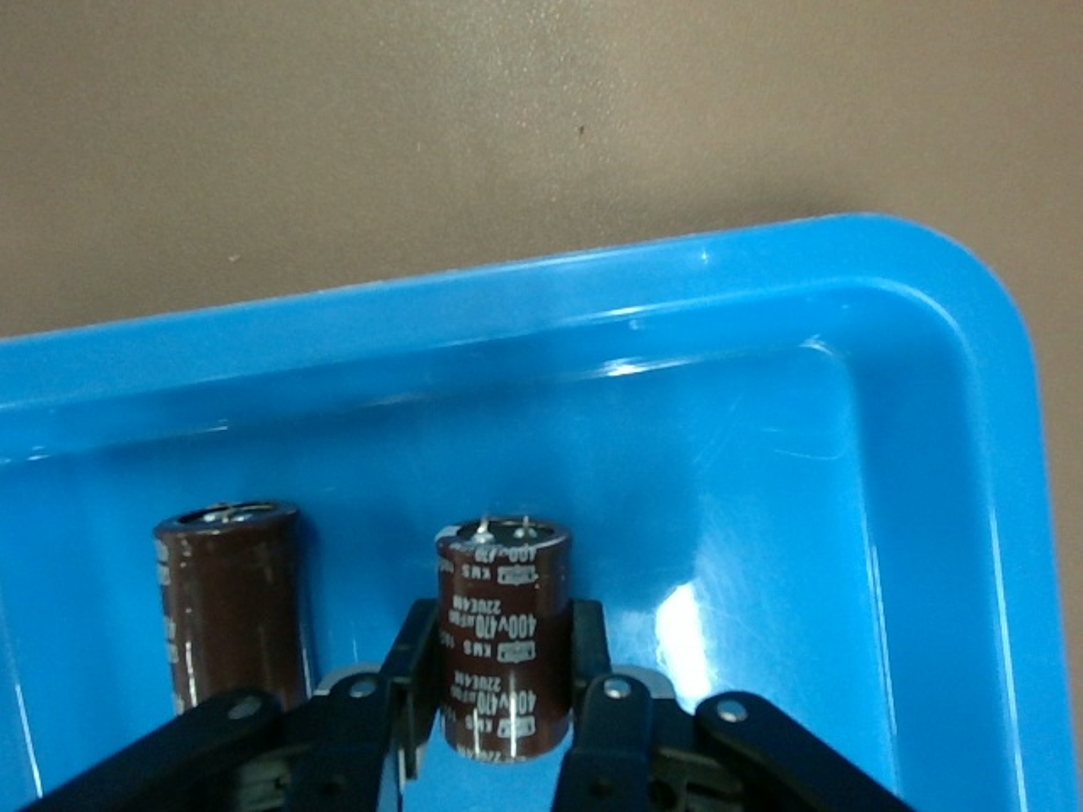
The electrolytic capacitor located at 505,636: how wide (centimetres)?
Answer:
2.7cm
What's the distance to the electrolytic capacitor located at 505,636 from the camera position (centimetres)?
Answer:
13.2cm
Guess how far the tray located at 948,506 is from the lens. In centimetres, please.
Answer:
14.3cm
